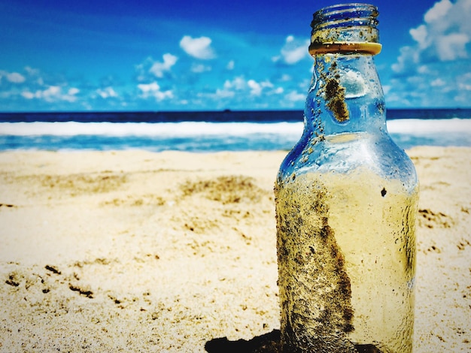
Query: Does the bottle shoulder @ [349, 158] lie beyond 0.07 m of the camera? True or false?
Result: true
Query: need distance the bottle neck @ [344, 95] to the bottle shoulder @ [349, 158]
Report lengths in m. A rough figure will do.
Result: about 0.02 m
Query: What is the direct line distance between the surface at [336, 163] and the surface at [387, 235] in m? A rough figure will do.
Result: about 0.03 m
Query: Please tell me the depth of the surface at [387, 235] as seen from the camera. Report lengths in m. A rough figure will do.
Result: about 0.18 m
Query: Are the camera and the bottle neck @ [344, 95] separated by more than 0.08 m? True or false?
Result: true
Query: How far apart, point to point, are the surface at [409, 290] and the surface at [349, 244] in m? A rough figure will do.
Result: about 0.03 m
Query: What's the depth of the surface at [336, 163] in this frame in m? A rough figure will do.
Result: about 0.18 m
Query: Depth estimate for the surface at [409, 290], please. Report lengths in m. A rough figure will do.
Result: about 0.19 m
